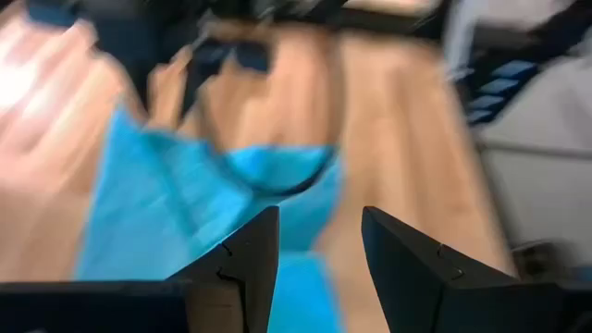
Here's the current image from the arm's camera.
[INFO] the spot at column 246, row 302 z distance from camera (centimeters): 6.0
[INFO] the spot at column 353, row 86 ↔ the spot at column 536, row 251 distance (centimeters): 30.6
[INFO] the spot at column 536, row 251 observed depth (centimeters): 31.0
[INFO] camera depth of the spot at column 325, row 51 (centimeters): 50.2
